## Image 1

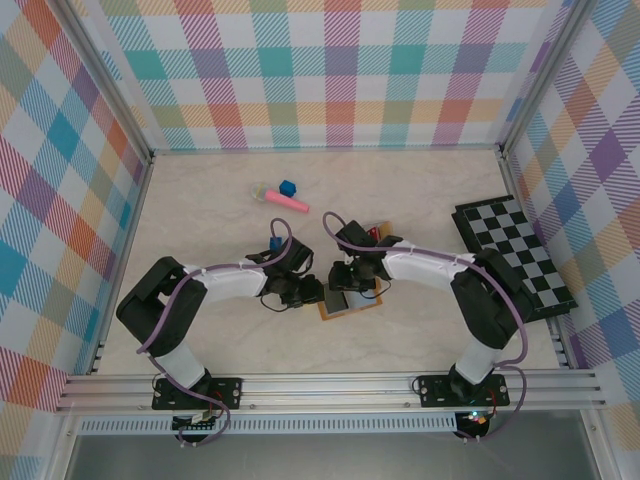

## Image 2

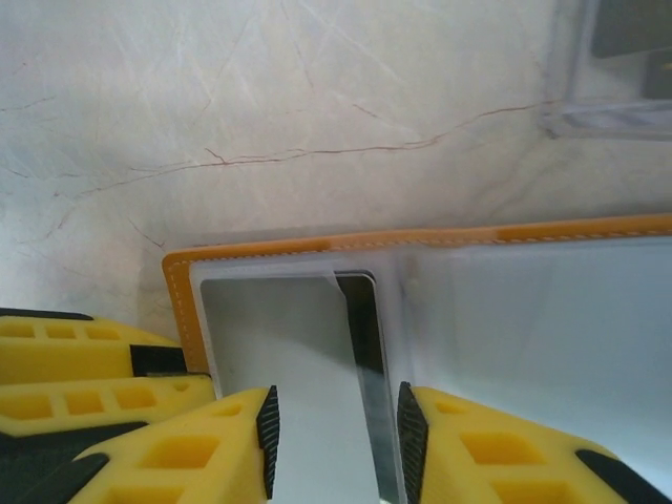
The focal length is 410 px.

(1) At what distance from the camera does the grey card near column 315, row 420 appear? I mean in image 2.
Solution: 12.2 cm
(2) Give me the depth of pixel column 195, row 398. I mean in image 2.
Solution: 11.7 cm
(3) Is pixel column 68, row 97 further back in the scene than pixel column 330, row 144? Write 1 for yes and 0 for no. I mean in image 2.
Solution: 1
